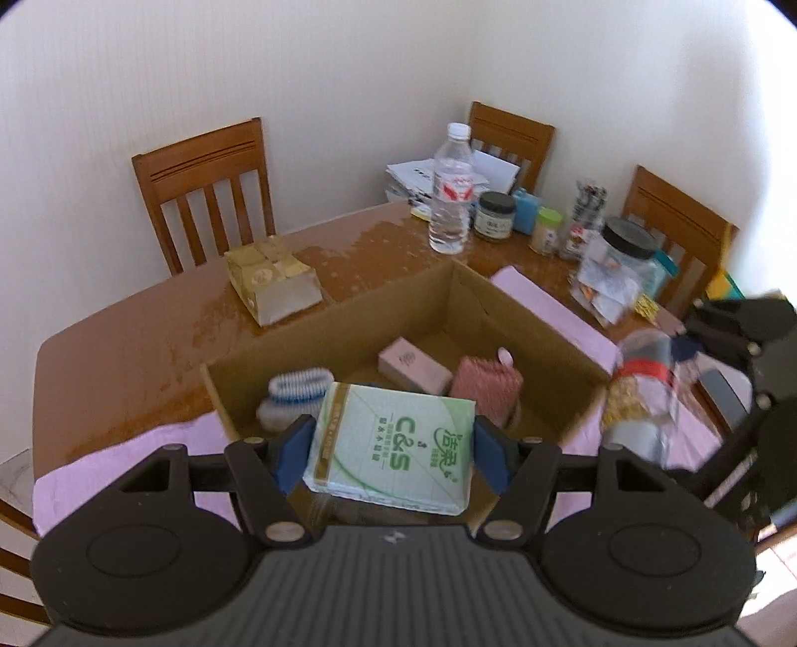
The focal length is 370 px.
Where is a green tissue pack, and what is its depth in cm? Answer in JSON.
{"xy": [393, 448], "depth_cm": 12.2}
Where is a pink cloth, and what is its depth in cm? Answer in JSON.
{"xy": [124, 448], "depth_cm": 30.9}
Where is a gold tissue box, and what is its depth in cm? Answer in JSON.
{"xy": [271, 286], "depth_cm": 43.9}
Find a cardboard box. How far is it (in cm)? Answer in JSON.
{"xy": [348, 313], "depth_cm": 34.5}
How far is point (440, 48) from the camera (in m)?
1.043
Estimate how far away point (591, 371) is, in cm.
30.6
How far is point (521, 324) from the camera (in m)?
0.359
